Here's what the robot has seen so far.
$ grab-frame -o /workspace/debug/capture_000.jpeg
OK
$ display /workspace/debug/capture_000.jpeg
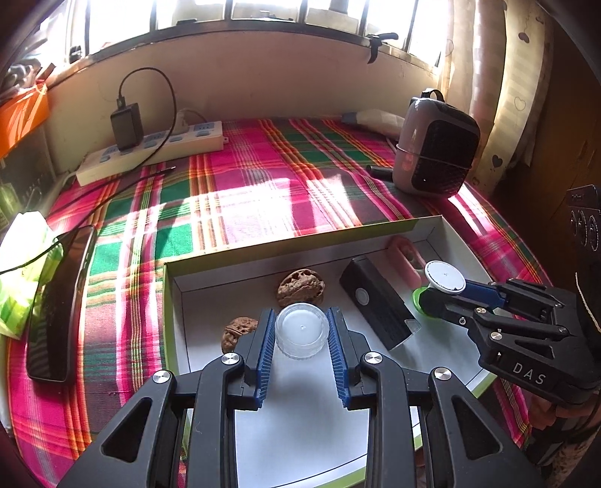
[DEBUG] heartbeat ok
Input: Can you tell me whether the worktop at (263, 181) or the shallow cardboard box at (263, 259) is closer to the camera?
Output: shallow cardboard box
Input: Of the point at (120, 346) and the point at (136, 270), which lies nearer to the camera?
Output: point at (120, 346)
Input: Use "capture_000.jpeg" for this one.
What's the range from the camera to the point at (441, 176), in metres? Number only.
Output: 0.245
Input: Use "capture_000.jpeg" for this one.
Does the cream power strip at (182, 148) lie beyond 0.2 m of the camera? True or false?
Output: True
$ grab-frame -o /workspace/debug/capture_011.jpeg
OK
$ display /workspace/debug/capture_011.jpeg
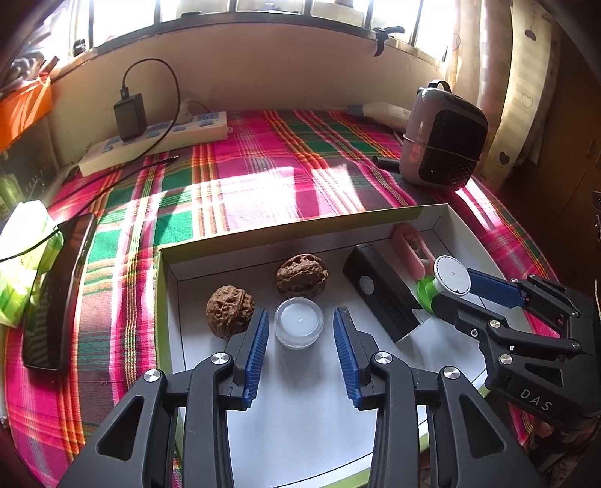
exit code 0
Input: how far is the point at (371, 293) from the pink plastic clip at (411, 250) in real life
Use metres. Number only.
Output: 0.055
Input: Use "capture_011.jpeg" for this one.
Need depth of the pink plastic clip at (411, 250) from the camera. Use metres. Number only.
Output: 0.165
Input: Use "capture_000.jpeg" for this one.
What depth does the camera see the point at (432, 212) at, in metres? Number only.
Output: 0.262
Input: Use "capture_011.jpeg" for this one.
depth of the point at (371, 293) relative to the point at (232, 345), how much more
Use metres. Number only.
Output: 0.055
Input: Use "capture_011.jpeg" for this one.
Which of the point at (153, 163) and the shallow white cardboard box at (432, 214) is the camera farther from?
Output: point at (153, 163)
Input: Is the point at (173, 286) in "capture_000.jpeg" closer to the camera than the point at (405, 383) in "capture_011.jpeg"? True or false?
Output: False
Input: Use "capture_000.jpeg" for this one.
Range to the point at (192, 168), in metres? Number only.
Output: 0.263
